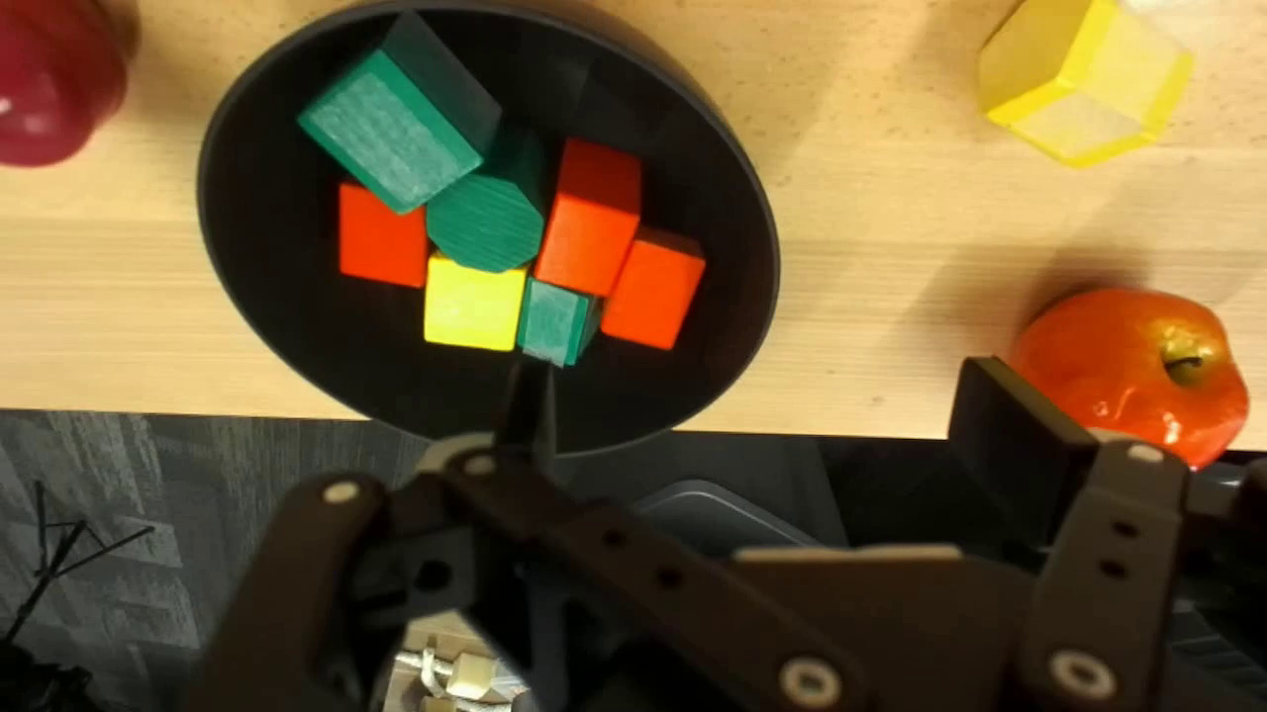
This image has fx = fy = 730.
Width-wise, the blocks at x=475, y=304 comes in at 34 mm.
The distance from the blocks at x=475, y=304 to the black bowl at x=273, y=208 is 71 mm.
